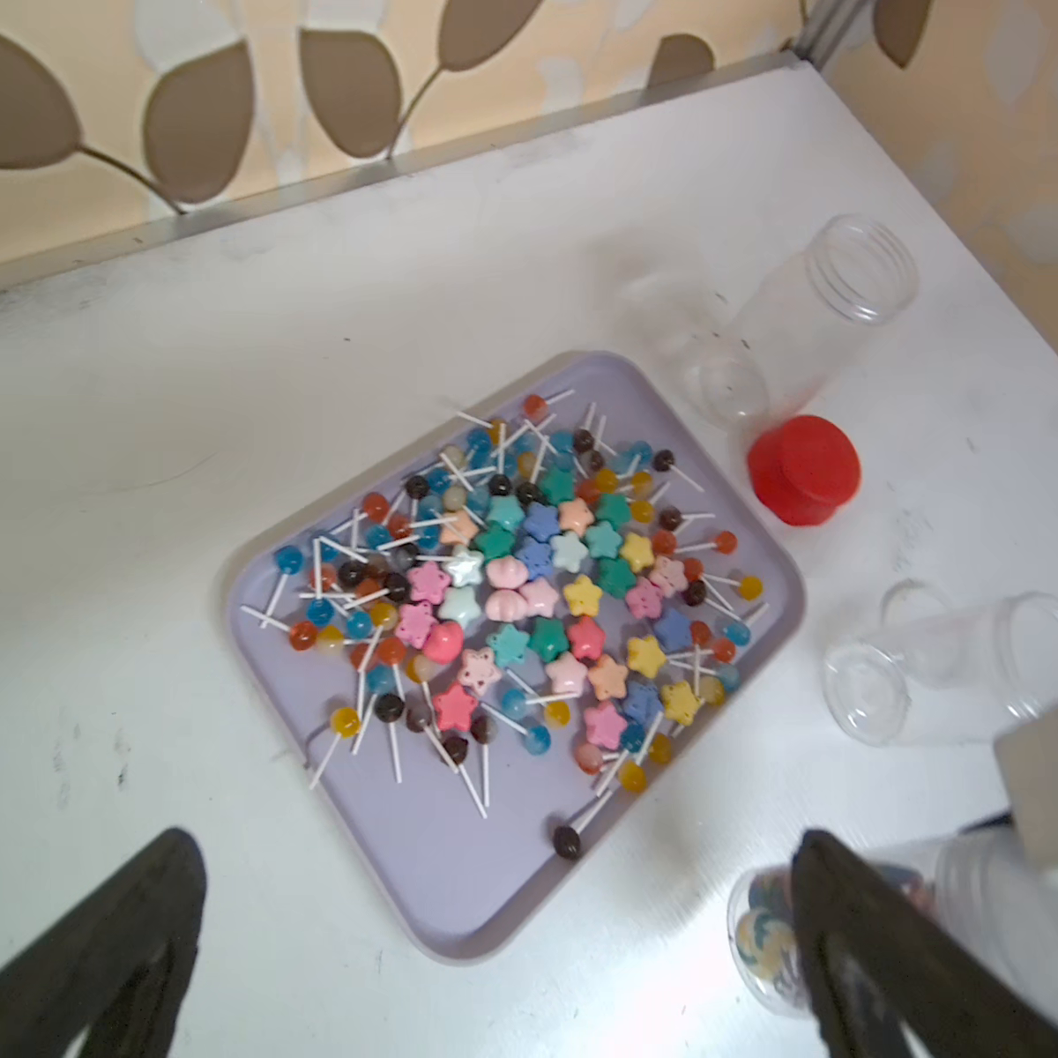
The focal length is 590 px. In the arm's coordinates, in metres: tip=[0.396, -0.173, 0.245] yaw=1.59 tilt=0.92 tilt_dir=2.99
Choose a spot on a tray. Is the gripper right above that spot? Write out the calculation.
Tray: at (461, 878)
Where the gripper would land: (398, 832)
Error right in the picture ≈ 0.033 m
Error up in the picture ≈ -0.020 m
Picture right, in the arm's axes = (cos(yaw), sin(yaw)) = (cos(1.59), sin(1.59)) = (-0.019, 1.000)
Picture up, in the arm's axes = (-sin(yaw), cos(yaw)) = (-1.000, -0.019)
Move = error right × picture right + error up × picture up = 0.033 × (-0.019, 1.000) + (-0.020) × (-1.000, -0.019) = (0.019, 0.033) m
Target = tip + move = (0.396, -0.173) + (0.019, 0.033) = (0.415, -0.140) m
Length of the move = √(0.019² + 0.033²) = 0.038 m
Lined up (within 0.02 m)? 0.038 ≥ 0.02, so no
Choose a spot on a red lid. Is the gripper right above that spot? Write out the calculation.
Red lid: at (805, 467)
Where the gripper would land: (398, 832)
Error right in the picture ≈ 0.255 m
Error up in the picture ≈ 0.209 m
Picture right, in the arm's axes = (cos(yaw), sin(yaw)) = (cos(1.59), sin(1.59)) = (-0.019, 1.000)
Picture up, in the arm's axes = (-sin(yaw), cos(yaw)) = (-1.000, -0.019)
Move = error right × picture right + error up × picture up = 0.255 × (-0.019, 1.000) + 0.209 × (-1.000, -0.019) = (-0.214, 0.251) m
Target = tip + move = (0.396, -0.173) + (-0.214, 0.251) = (0.182, 0.078) m
Length of the move = √((-0.214)² + 0.251²) = 0.330 m
Lined up (within 0.02 m)? 0.330 ≥ 0.02, so no
